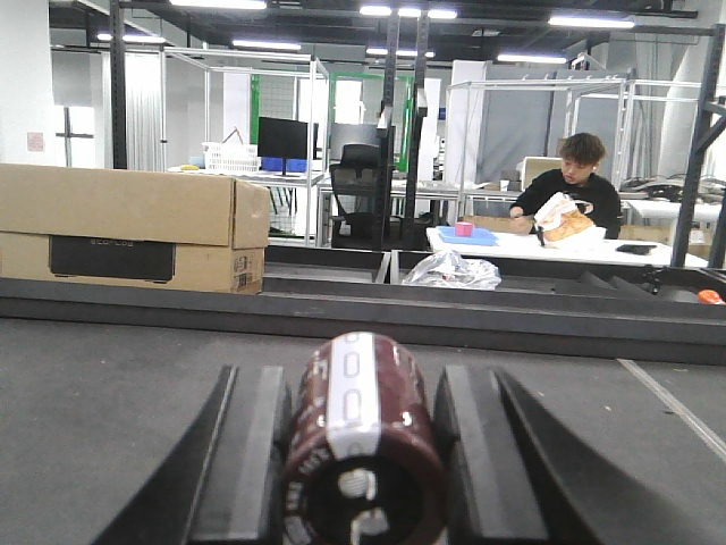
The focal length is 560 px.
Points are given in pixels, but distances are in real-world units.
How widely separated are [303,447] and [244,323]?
0.96 metres

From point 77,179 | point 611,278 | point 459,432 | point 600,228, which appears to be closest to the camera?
point 459,432

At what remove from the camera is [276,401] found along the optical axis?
9.6cm

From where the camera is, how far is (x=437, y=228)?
229.4cm

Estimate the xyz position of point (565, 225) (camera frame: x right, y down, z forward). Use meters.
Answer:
(0.735, -0.103, 2.039)

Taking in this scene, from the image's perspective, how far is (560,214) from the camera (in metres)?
2.05

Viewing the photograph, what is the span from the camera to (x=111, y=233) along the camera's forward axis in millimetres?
1034

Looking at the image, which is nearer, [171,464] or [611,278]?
[171,464]

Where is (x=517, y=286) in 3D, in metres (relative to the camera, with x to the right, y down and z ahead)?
(0.477, 0.101, 1.727)

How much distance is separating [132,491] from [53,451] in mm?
131

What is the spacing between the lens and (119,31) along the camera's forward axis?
2025 mm

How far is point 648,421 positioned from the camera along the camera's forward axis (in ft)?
2.54

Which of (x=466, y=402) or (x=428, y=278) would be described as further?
(x=428, y=278)

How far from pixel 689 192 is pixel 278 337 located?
67.68 inches

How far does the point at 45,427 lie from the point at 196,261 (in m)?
0.41

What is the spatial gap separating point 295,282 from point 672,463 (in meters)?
0.77

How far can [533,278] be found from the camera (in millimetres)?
1833

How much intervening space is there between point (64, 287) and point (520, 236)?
169.5 cm

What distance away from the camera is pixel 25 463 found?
2.027 feet

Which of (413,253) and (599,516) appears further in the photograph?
(413,253)

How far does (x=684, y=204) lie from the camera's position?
2037 mm

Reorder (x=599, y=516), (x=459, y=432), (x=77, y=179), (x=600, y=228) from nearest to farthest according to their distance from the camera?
(x=599, y=516) → (x=459, y=432) → (x=77, y=179) → (x=600, y=228)

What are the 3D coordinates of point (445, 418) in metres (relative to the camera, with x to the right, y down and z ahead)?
(0.014, 0.028, 0.096)
